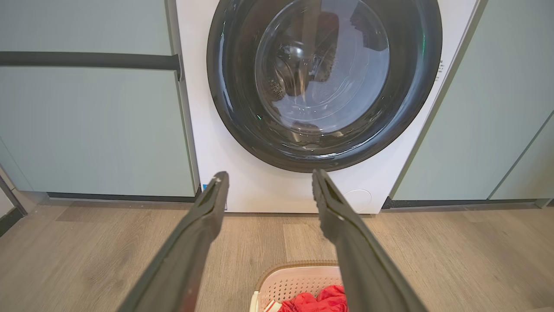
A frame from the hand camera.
[request] Could you estimate how far the point at 177,30 is from the camera? Roughly is fine.
[reply] 41cm
[request] From the camera, how far is the point at 319,46? Roughly is fine.
[reply] 46cm
[request] Depth of the point at 387,212 from the viewer? Roughly is fine.
[reply] 81cm
[request] Which is the far one, the point at 345,168 or the point at 336,78?
[reply] the point at 345,168
[request] The point at 192,154: less than 140cm from camera?
[reply] yes
[request] Distance, the point at 345,168 to the point at 319,46? Roughly is fine.
[reply] 34cm
[request] How far off is the point at 274,212 from whoever took this picture? Roughly is fine.
[reply] 71cm
[request] Roughly how far is the point at 192,154 from the point at 387,212 in the actual scene? Roughly is fine.
[reply] 73cm
